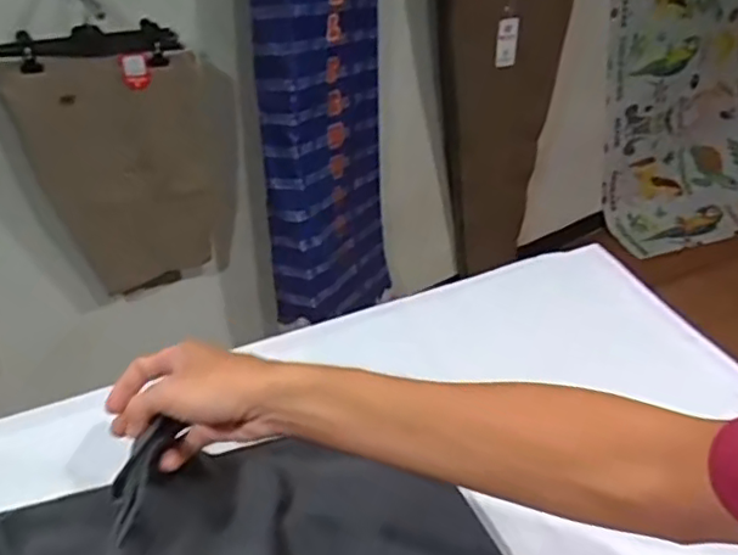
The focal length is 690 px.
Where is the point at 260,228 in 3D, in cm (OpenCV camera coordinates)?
(-28.6, -13.0, 181.2)

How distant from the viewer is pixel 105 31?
4.482 ft

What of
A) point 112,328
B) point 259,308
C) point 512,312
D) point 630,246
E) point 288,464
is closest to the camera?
point 288,464

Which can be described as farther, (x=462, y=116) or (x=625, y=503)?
(x=462, y=116)

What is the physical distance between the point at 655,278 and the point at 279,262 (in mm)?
1435

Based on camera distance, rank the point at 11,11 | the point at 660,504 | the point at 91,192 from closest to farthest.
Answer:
the point at 660,504 < the point at 11,11 < the point at 91,192

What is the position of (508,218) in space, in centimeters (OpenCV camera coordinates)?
(43.5, -18.3, 216.3)

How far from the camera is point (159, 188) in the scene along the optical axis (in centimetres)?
156.7

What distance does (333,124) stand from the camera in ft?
5.31

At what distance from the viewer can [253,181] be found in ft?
5.74

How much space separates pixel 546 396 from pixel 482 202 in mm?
1724

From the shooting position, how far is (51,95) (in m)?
1.31

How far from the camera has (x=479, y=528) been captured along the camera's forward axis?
1.704 ft

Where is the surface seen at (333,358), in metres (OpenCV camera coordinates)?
(-0.037, 0.084, 0.713)

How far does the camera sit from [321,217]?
1.62 metres

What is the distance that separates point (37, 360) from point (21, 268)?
0.24 metres

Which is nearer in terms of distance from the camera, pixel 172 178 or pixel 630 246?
pixel 172 178

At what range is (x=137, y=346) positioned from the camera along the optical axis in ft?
5.80

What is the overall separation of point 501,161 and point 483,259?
33.3cm

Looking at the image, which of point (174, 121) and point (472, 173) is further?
point (472, 173)

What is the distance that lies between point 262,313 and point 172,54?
0.76 meters

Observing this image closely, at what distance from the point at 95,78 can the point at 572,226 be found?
170.9 centimetres

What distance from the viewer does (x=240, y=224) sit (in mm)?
1747
